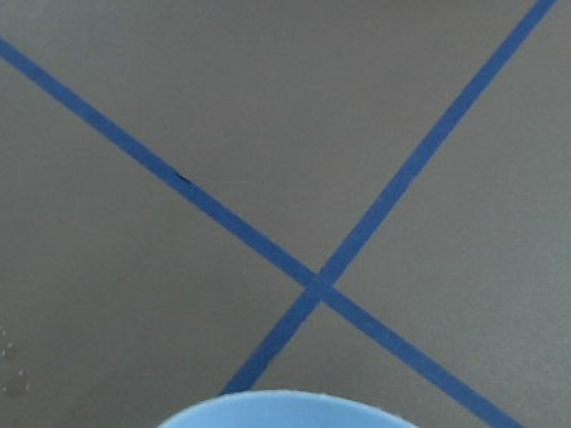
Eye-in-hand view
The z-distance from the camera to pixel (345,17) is 43 centimeters.
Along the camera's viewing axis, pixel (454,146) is 39 centimeters out.
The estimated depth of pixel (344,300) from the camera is 33 centimeters.
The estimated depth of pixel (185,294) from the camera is 32 centimeters.
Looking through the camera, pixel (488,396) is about 32 centimeters away.
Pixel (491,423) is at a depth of 31 centimeters.
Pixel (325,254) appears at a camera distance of 34 centimeters.
